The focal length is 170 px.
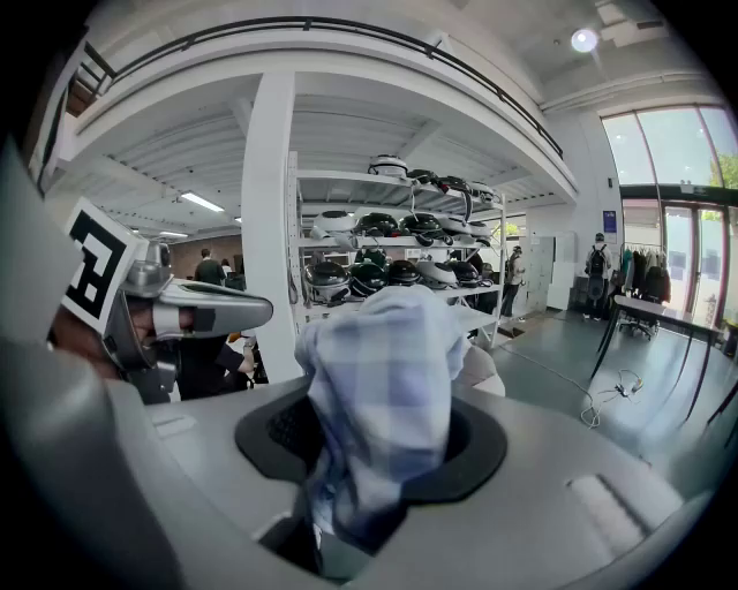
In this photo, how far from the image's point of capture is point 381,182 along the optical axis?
1041mm

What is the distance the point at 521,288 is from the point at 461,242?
366.8 centimetres

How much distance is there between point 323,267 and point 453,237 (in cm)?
109.4

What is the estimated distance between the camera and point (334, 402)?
0.077 m

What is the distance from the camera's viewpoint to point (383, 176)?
102.1 centimetres

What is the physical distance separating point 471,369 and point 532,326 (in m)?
2.336

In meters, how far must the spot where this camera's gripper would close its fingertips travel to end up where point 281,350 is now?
1.026

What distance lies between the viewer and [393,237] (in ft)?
3.699

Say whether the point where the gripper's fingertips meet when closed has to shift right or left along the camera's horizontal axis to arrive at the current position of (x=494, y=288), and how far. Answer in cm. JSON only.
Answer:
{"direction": "right", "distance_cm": 123.5}

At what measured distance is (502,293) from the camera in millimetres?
1627

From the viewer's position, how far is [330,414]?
0.248 ft

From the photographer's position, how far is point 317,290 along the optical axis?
1.112 metres

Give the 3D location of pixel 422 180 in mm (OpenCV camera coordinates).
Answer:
(341, -777, 1063)

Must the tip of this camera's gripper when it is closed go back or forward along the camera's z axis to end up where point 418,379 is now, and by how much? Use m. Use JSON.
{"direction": "back", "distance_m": 0.039}

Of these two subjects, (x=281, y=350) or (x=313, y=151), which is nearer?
(x=281, y=350)

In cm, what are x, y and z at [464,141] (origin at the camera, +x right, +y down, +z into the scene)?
(118.2, -197.2, 168.5)

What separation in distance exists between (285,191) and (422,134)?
179.1cm

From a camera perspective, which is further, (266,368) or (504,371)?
(504,371)

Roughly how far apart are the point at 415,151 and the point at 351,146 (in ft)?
2.802

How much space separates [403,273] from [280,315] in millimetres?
937

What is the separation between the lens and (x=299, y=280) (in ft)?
3.207

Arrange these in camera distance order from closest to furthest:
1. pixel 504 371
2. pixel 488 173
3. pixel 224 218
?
pixel 504 371 → pixel 488 173 → pixel 224 218

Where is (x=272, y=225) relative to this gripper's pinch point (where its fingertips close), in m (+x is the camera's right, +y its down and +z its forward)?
(-0.516, -0.399, 0.687)

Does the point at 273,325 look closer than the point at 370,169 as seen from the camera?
Yes

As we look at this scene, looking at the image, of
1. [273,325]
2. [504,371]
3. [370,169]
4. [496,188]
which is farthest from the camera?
[496,188]

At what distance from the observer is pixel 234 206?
317.0 cm

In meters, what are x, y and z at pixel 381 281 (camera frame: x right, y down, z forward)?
(0.056, -0.075, 1.280)
